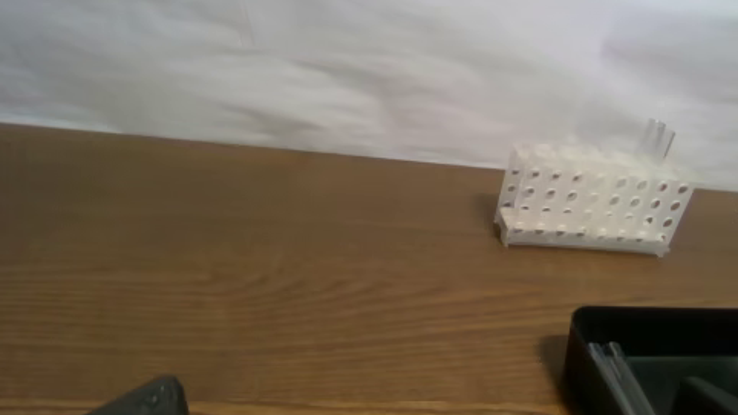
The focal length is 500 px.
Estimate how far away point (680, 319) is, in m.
0.368
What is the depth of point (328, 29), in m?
0.564
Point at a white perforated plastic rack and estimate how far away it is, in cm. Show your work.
Pixel: (590, 198)
Edge pixels: (505, 177), (693, 190)
Size in the image = √((693 − 505)² + (190 − 177)²) = 188 px
Real size ≈ 18.9 cm
Distance = focal length × real size ÷ size in the image = 500 × 18.9 ÷ 188 = 50.3 cm
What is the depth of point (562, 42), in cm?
59.5
